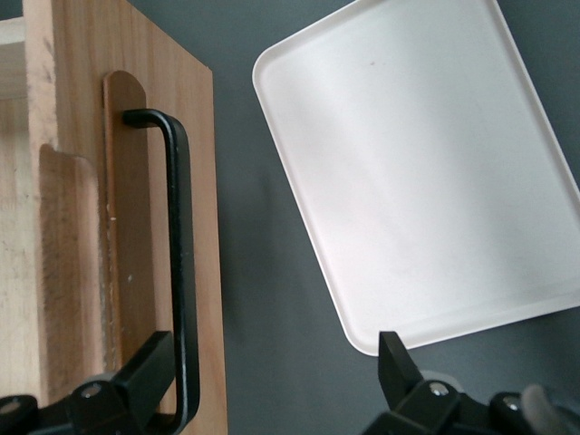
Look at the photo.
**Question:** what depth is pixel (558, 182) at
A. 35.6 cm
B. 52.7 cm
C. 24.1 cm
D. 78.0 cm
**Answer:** A

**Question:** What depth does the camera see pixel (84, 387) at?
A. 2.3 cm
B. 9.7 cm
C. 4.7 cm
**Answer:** B

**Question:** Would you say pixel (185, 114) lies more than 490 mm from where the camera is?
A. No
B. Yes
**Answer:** A

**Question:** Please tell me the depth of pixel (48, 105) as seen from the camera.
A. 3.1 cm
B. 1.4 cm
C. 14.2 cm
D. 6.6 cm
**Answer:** C

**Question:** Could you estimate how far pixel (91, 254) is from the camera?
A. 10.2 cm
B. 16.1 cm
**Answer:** B

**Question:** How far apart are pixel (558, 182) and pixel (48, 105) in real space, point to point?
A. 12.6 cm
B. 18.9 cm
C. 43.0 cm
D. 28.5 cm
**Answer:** C

